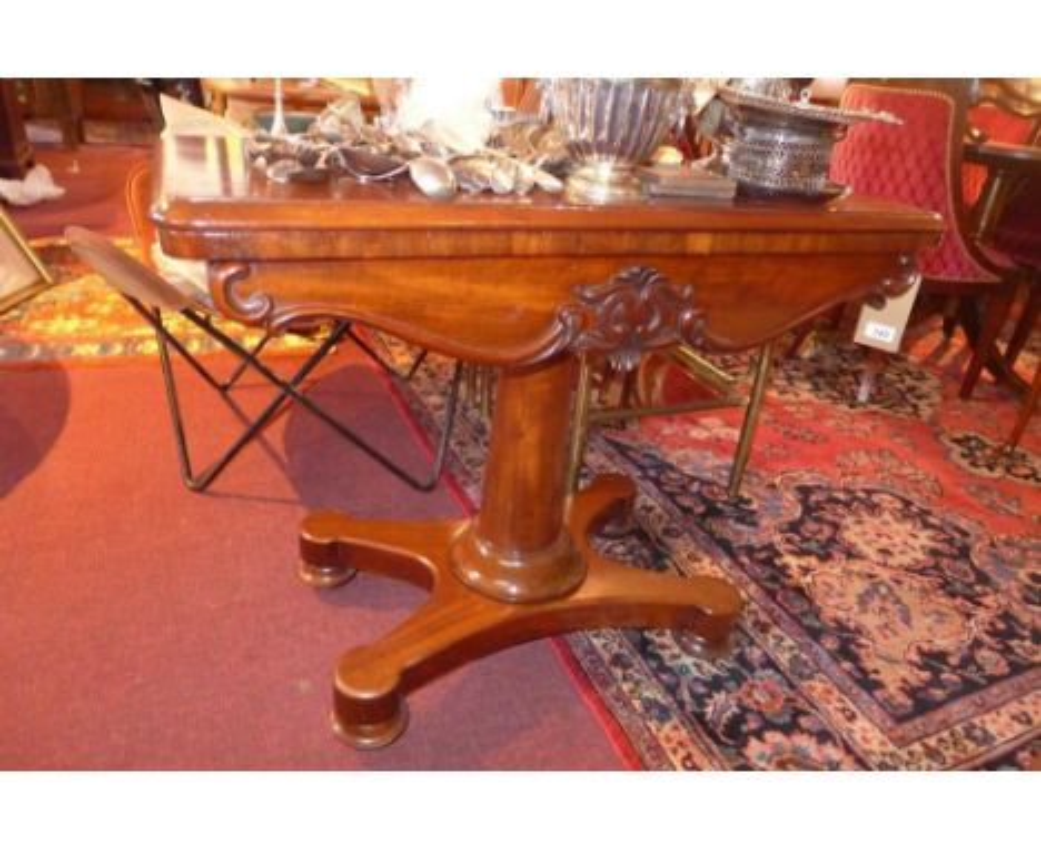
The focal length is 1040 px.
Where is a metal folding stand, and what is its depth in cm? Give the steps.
Location: (276, 403)
Edges: (161, 363), (445, 447)
Apparent size = sqrt((445 - 161)^2 + (447 - 363)^2) = 296 px
Physical size: about 55.7 cm
Depth = focal length * physical size / apparent size = 1040 * 55.7 / 296 = 195.7 cm
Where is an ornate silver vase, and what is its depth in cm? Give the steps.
Location: (612, 132)
Edges: (570, 201), (646, 78)
Apparent size = sqrt((646 - 570)^2 + (201 - 78)^2) = 145 px
Physical size: about 18.3 cm
Depth = focal length * physical size / apparent size = 1040 * 18.3 / 145 = 131.3 cm
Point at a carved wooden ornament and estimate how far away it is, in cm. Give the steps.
Location: (632, 316)
Edges: (566, 323), (697, 310)
Apparent size = sqrt((697 - 566)^2 + (323 - 310)^2) = 132 px
Physical size: about 16.9 cm
Depth = focal length * physical size / apparent size = 1040 * 16.9 / 132 = 133.2 cm
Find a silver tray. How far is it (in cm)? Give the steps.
Location: (795, 112)
Edges: (719, 96), (897, 123)
Apparent size = sqrt((897 - 719)^2 + (123 - 96)^2) = 180 px
Physical size: about 24.4 cm
Depth = focal length * physical size / apparent size = 1040 * 24.4 / 180 = 141.0 cm
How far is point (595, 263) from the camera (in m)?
1.30
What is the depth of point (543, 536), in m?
1.68
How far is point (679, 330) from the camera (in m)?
1.37
